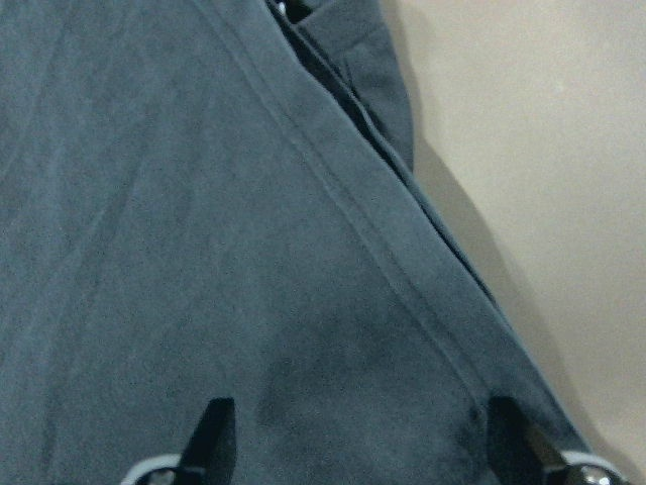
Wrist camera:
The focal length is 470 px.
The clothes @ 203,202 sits 0.18 meters from the camera.
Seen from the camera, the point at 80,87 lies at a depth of 0.20 meters.
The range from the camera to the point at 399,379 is 0.16 meters.
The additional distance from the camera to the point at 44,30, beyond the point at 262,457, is 0.04 meters.
